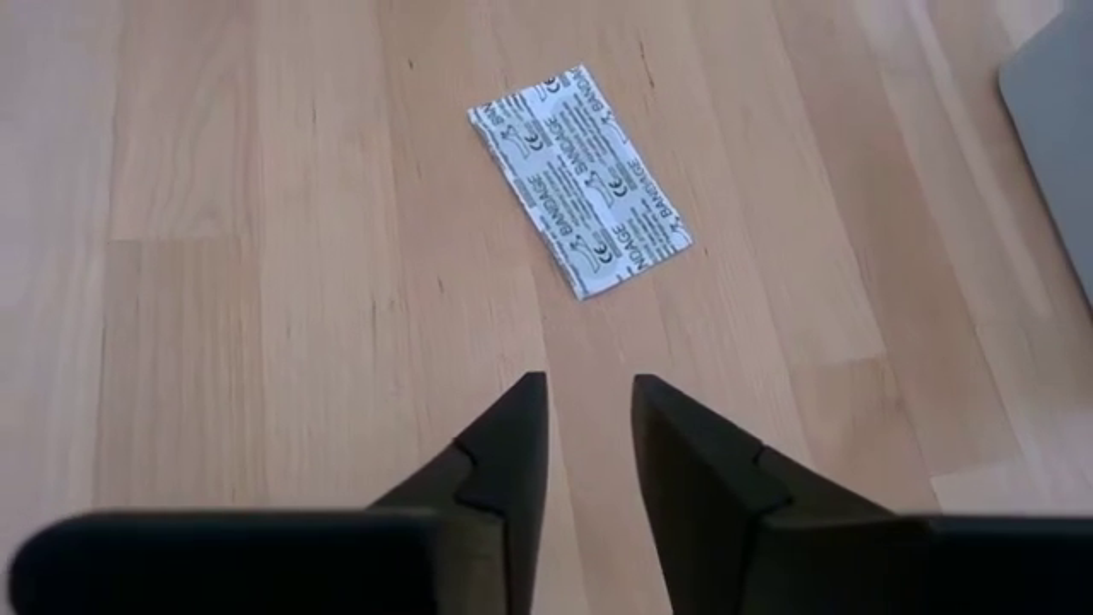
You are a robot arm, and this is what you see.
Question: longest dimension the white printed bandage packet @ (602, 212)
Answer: around 9.0 centimeters

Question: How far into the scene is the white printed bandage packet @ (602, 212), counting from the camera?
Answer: I'd say 22.1 centimeters.

